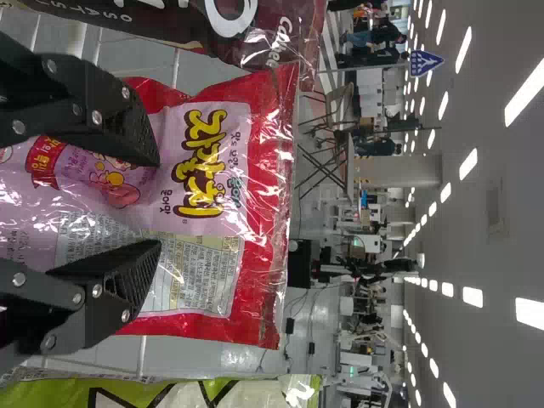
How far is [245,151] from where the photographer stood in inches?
5.98

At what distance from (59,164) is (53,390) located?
0.391ft

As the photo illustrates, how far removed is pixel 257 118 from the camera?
15.4 cm

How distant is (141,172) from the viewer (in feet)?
0.536

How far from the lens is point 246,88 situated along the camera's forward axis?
157 mm

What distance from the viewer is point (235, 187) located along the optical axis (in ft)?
0.495

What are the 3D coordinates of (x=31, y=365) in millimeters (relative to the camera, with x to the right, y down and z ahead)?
(-139, 93, 190)

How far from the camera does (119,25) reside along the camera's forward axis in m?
0.186

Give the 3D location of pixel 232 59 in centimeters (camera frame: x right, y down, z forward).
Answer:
(-2.5, -8.4, 19.5)

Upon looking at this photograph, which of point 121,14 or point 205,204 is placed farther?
point 121,14

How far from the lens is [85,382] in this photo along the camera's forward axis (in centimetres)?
17.7

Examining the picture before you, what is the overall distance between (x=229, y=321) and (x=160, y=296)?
0.033 m

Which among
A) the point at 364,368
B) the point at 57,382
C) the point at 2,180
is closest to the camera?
the point at 2,180

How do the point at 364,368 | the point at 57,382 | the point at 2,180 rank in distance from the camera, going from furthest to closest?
the point at 364,368, the point at 57,382, the point at 2,180

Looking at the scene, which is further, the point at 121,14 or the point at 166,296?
the point at 121,14

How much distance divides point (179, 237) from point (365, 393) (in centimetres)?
717.8

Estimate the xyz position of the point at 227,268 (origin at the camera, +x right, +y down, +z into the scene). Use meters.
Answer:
(-0.022, 0.030, 0.150)

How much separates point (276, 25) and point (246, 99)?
0.071 meters

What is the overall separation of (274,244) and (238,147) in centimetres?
4.7

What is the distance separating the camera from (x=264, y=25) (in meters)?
0.195

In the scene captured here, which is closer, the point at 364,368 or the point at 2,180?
the point at 2,180

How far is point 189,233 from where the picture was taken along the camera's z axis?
14.9cm

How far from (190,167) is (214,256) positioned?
0.137 feet
